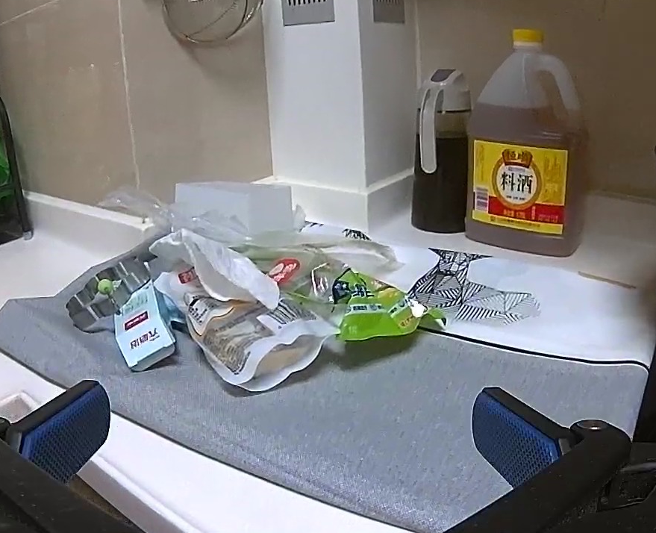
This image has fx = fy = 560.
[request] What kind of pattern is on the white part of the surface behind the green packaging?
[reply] It has a black geometric design made of shapes filled with fine lines.
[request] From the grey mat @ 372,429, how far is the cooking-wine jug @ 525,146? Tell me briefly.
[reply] Close to 36.7 cm.
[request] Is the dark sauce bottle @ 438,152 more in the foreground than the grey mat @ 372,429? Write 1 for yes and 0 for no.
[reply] 0
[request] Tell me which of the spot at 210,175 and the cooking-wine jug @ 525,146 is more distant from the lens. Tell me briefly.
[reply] The spot at 210,175 is further.
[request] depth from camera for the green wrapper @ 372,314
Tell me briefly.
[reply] 40.8 cm.
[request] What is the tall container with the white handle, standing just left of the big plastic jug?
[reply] A bottle of dark liquid
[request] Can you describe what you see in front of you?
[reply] A pile of empty-looking packaging and a small light-blue carton lie on a grey mat on a white counter, with a large jug of cooking wine and a bottle of dark liquid behind, and my two blue-padded gripper fingers in the foreground.
